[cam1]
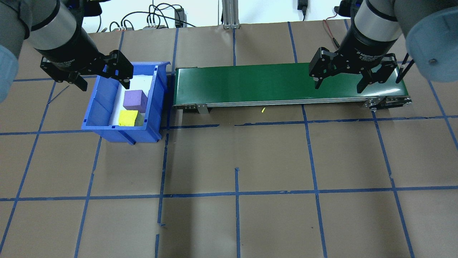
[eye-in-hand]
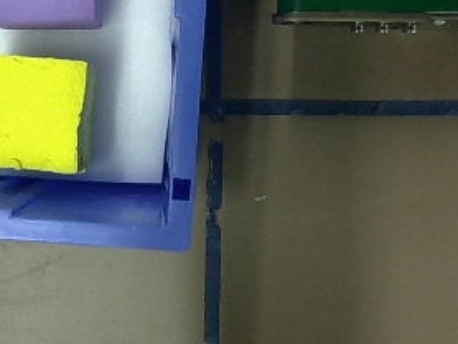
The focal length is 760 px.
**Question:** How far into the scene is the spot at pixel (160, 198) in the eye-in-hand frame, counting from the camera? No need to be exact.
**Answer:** Around 455 mm

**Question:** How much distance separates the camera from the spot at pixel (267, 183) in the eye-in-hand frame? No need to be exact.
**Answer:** Around 507 mm

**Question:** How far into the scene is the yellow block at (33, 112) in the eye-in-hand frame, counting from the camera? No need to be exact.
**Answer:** Around 403 mm

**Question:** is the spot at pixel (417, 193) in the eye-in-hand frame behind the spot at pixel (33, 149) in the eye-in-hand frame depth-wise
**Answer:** Yes

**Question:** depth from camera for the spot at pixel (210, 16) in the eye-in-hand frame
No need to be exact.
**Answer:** Around 493 mm

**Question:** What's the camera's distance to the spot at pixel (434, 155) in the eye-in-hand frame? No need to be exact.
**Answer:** Around 512 mm

